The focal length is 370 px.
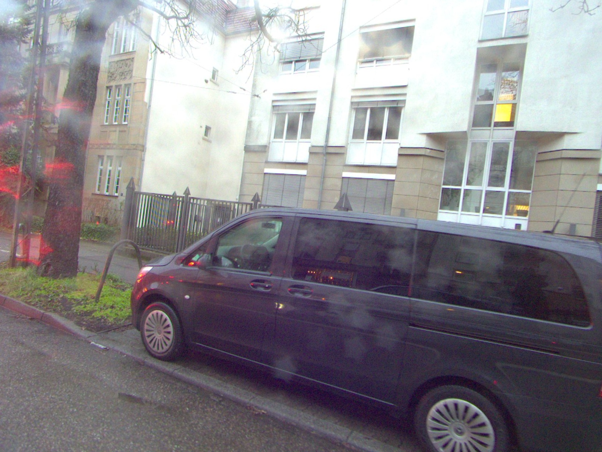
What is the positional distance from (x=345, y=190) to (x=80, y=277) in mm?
10278

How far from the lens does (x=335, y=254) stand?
3.33 meters

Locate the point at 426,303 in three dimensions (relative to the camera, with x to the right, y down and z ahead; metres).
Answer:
(0.98, 0.58, 2.89)

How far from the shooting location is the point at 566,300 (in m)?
2.58

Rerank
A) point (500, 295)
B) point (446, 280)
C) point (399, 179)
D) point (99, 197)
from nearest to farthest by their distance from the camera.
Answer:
point (500, 295)
point (446, 280)
point (399, 179)
point (99, 197)

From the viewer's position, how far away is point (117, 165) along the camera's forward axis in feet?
71.0

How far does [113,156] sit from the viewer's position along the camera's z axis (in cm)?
2188

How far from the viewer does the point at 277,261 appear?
3.59 metres

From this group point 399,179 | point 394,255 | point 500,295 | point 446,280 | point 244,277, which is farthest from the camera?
point 399,179

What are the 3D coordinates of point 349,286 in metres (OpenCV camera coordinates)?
(0.42, 0.51, 3.22)

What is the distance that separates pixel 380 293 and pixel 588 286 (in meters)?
1.40

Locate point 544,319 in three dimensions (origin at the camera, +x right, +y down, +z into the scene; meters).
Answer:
(1.67, 0.62, 2.55)

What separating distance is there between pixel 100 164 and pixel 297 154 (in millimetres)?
13499

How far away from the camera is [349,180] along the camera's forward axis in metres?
15.0

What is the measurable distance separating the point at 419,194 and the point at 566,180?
442cm

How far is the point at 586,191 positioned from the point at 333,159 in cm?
850

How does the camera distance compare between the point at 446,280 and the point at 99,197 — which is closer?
the point at 446,280

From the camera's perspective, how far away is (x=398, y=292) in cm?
298

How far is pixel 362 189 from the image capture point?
14.7 m

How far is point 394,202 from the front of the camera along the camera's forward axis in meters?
14.0

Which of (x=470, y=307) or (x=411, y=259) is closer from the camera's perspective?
(x=470, y=307)

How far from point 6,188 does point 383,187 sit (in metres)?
15.0

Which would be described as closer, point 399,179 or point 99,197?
point 399,179
